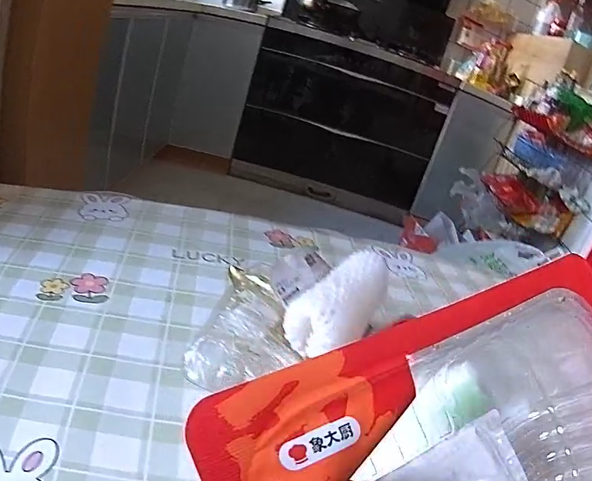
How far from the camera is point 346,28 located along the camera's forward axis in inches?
85.50

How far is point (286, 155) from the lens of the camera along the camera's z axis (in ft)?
7.517

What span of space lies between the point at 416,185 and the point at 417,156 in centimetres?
15.1

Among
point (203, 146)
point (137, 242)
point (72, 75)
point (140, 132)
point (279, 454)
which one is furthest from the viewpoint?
point (203, 146)

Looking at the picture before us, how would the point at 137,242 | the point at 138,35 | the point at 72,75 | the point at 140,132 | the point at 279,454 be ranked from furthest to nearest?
the point at 140,132, the point at 138,35, the point at 72,75, the point at 137,242, the point at 279,454

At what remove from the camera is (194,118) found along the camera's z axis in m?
2.220

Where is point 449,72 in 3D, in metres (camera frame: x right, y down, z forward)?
(0.847, -0.963, 2.450)

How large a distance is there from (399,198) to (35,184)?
5.862 ft

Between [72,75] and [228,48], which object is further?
[228,48]

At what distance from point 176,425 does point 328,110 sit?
199.5 centimetres

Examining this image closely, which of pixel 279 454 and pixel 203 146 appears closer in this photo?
pixel 279 454

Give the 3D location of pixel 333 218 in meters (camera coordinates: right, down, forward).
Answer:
(0.175, -0.106, 2.213)

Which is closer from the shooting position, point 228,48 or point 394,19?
point 228,48

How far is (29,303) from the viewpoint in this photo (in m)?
0.429

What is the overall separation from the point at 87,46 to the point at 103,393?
0.857m

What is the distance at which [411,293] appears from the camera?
0.678m

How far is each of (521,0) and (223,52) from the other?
5.733 feet

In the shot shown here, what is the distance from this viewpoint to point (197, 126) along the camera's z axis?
87.92 inches

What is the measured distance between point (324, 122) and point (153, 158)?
2.720 feet

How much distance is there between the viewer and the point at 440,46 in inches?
94.51

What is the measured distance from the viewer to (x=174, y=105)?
2163 millimetres

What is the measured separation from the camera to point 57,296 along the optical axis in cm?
45.1

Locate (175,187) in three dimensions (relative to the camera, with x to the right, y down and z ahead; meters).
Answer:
(-0.513, -0.239, 2.002)
